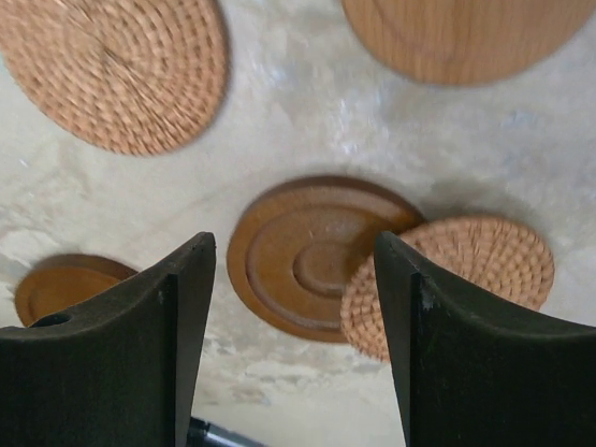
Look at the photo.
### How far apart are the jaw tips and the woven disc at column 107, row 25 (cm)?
The gap is 11.1 centimetres.

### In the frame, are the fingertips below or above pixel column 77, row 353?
The fingertips appear above pixel column 77, row 353 in the frame.

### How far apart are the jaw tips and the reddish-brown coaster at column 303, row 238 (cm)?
The gap is 6.0 centimetres.

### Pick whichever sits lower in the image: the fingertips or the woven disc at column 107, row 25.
The fingertips are lower in the image.

